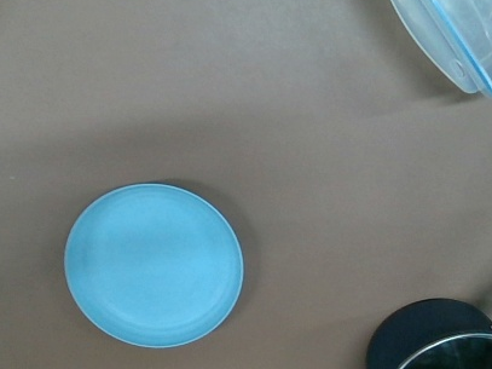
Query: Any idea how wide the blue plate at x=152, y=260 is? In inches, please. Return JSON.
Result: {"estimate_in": 8.0}
